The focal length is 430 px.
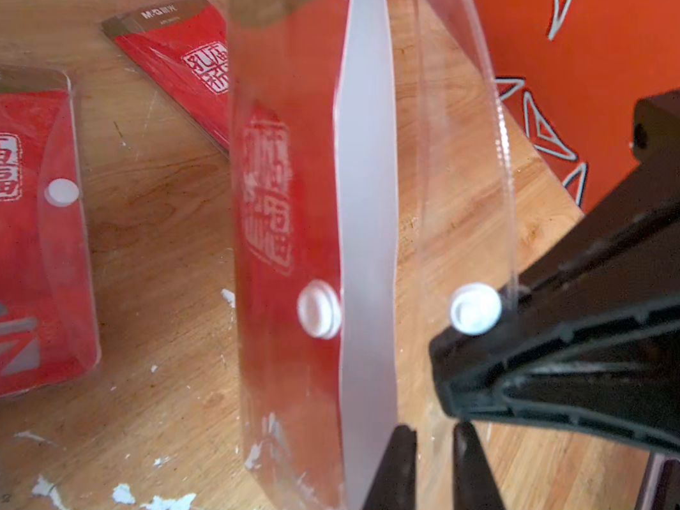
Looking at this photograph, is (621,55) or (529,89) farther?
(529,89)

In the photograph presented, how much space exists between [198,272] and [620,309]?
23.1 cm

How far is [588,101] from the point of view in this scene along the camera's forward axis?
46.8 cm

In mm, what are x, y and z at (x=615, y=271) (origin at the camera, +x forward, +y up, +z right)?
(86, -4, 61)

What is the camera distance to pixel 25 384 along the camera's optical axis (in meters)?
0.22

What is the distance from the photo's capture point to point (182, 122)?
0.990 ft

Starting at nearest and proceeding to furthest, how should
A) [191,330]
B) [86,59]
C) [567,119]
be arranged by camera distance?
1. [191,330]
2. [86,59]
3. [567,119]

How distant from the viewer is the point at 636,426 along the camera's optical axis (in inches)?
3.75

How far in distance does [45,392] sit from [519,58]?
54.7cm

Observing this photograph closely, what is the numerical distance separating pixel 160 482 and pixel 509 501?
20.8 centimetres

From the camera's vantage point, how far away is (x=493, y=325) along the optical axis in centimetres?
10.1

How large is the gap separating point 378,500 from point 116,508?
0.604ft

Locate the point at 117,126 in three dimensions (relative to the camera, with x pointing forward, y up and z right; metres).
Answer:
(0.283, 0.074, -0.128)

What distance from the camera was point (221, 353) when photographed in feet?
0.85

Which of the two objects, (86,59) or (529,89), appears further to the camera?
(529,89)

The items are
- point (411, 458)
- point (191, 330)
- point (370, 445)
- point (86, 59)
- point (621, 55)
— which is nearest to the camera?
point (411, 458)

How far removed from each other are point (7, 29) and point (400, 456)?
32.1 cm

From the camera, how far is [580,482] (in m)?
0.31

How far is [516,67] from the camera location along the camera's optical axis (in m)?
0.52

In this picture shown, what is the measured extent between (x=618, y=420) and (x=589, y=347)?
21 millimetres

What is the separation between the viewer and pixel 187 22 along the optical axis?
0.33m

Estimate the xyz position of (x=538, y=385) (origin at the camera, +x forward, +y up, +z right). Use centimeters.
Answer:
(10.5, -3.1, 5.1)
